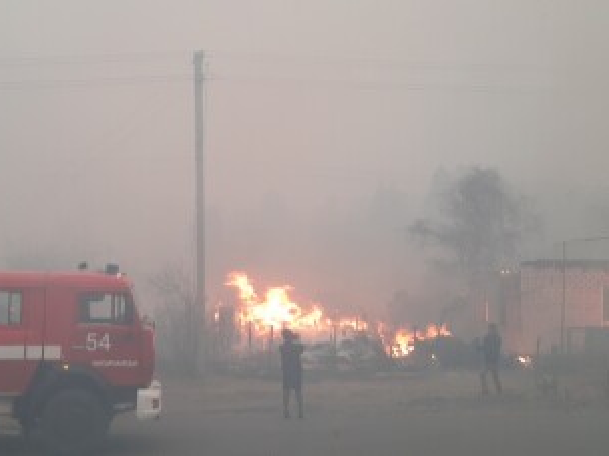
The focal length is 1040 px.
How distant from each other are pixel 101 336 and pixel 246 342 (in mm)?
29809

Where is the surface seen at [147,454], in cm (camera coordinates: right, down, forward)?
(-229, 331, 1510)

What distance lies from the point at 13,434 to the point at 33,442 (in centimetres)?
146

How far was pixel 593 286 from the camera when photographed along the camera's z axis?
45.4m

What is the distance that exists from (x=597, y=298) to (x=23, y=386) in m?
34.6

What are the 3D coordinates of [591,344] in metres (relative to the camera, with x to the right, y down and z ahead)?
(10.02, 4.09, 37.51)

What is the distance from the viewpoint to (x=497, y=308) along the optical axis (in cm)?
4764

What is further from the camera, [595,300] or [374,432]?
[595,300]

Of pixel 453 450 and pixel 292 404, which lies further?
pixel 292 404

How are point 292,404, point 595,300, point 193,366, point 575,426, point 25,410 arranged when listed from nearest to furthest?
point 25,410
point 575,426
point 292,404
point 193,366
point 595,300

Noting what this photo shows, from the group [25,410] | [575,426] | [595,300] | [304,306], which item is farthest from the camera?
[304,306]

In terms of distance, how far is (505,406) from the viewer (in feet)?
76.0

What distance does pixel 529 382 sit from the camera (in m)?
30.1

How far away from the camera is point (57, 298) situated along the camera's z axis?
50.6ft

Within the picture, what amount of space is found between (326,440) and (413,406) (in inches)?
272

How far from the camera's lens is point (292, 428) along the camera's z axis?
61.0 ft

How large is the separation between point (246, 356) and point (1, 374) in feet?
71.3

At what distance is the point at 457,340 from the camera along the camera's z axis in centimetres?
3913

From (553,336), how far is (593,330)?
617 cm

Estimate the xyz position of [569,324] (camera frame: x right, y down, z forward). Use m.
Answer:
(11.10, 4.06, 44.96)

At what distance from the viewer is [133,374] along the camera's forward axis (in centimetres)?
1570

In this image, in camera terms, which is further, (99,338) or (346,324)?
(346,324)

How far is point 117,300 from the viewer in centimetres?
1585
